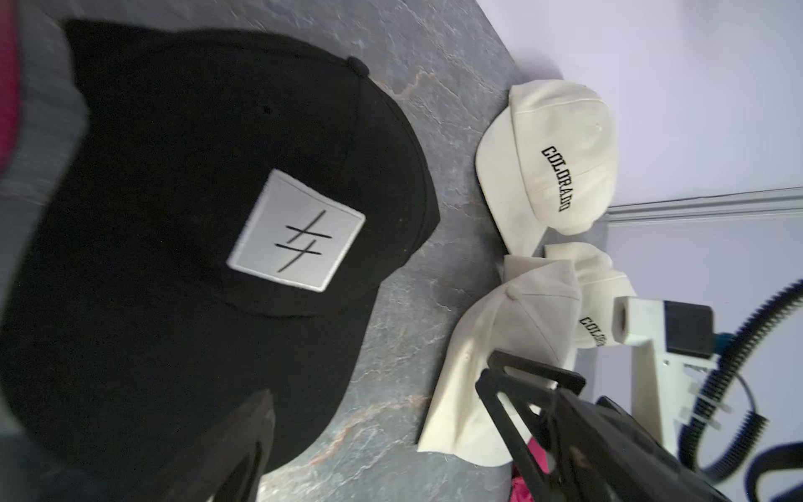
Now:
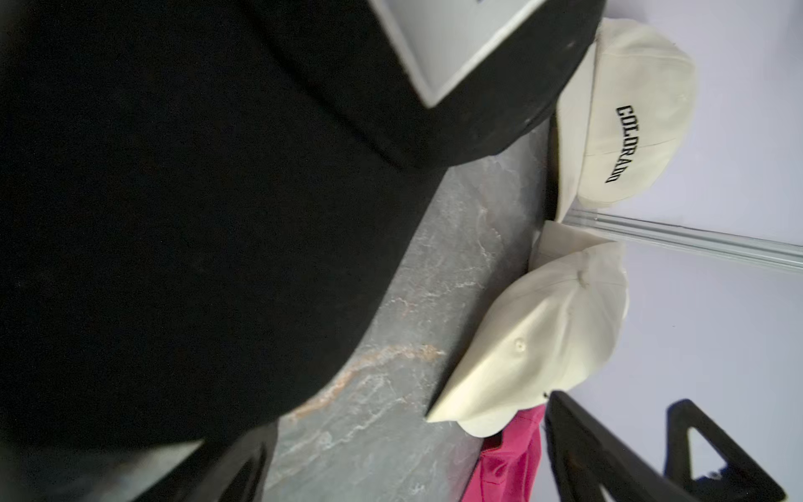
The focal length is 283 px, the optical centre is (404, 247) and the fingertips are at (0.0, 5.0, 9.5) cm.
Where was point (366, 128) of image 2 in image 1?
[291, 311]
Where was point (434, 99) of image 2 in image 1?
[322, 284]
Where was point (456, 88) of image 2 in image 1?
[332, 279]
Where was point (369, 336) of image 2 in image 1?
[351, 402]
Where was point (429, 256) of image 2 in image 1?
[389, 333]
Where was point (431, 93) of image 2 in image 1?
[319, 287]
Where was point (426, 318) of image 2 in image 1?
[403, 375]
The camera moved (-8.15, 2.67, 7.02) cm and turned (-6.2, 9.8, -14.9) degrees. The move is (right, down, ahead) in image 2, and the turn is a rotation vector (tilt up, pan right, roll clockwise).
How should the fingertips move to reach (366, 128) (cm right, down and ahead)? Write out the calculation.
Same point in image 1: (291, 311)
Lens distortion: small
With the camera's turn undone = (291, 311) rotated by (6.2, -9.8, 14.9) degrees = (222, 244)
Shift in x = 222 - 366 = -144 px
Pixels from centre = 222 - 404 = -182 px
Depth = (focal length * move right - pixels from centre * move ahead) / shift = (283 * (-8.15) - (-182) * 7.02) / (-144) = (-2306.45 - (-1277.64)) / (-144) = -1028.81 / (-144) = 7.1 cm
Right of the camera ≈ -1.0 cm
Down from the camera ≈ -2.8 cm
From the fingertips = (right, down, depth) - fingertips = (-1.0, -2.8, 7.1) - (0.0, 5.0, 9.5) = (-1.0, -7.8, -2.4) cm
Would the fingertips close on that exact spot? no
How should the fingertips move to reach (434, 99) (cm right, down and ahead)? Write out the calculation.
Same point in image 1: (322, 284)
Lens distortion: small
With the camera's turn undone = (322, 284) rotated by (6.2, -9.8, 14.9) degrees = (264, 225)
Shift in x = 264 - 434 = -170 px
Pixels from centre = 264 - 404 = -140 px
Depth = (focal length * move right - pixels from centre * move ahead) / shift = (283 * (-8.15) - (-140) * 7.02) / (-170) = (-2306.45 - (-982.8)) / (-170) = -1323.65 / (-170) = 7.8 cm
Right of the camera ≈ 0.8 cm
Down from the camera ≈ -3.8 cm
From the fingertips = (right, down, depth) - fingertips = (0.8, -3.8, 7.8) - (0.0, 5.0, 9.5) = (0.8, -8.8, -1.7) cm
Would the fingertips close on that exact spot? no
